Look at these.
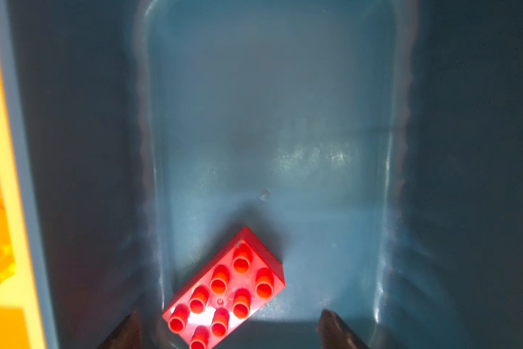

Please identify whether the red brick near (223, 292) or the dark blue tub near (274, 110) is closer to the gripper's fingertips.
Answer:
red brick
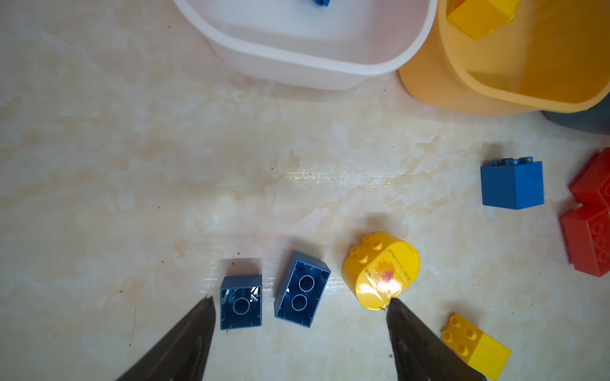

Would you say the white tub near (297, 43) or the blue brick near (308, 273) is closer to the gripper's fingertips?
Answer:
blue brick
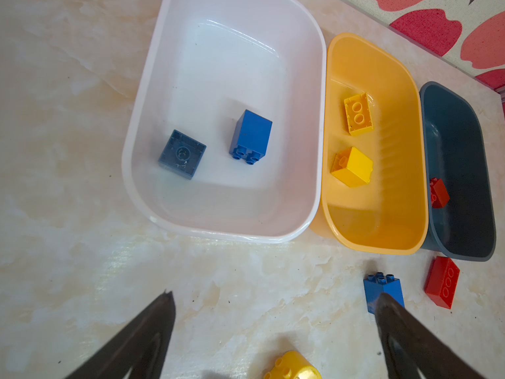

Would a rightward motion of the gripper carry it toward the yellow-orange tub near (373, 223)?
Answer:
yes
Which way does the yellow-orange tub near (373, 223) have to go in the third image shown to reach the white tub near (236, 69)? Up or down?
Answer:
up
